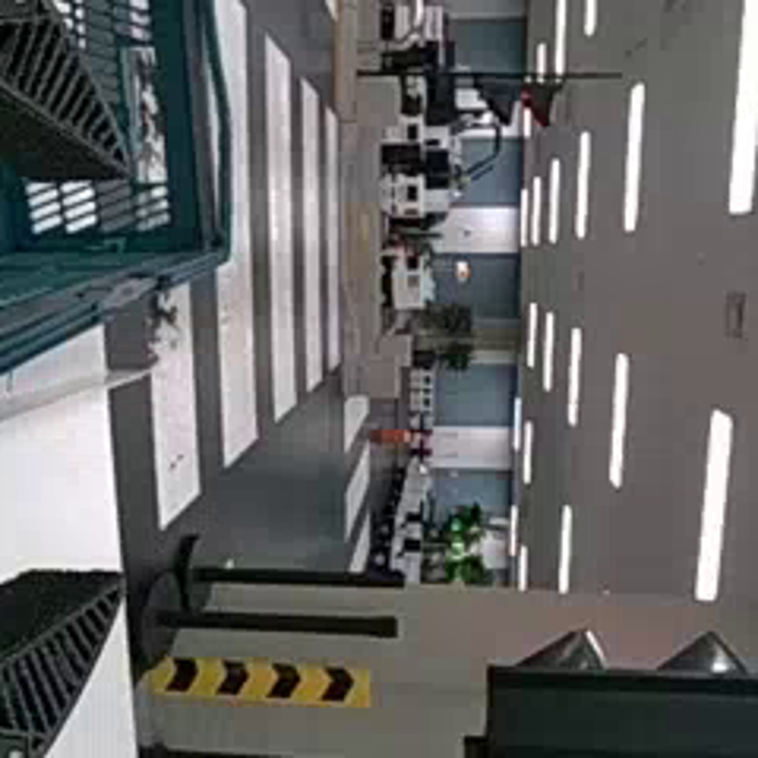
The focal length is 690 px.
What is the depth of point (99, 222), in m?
0.492
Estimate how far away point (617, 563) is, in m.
6.362
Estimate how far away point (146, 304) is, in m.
2.366
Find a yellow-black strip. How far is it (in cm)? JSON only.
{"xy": [184, 677], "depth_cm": 245.6}
